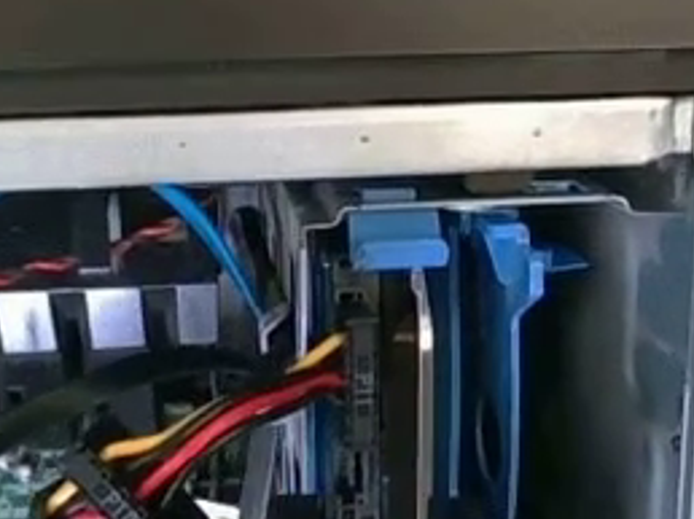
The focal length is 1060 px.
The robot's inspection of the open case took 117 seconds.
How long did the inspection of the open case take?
The inspection took 117 seconds.
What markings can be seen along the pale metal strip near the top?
It has a few small dark dots spaced along it.
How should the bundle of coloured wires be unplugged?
With the power off, grip the black connector and pull it straight out rather than tugging on the wires.
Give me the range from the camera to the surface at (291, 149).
165 mm.
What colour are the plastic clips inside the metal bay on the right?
Blue
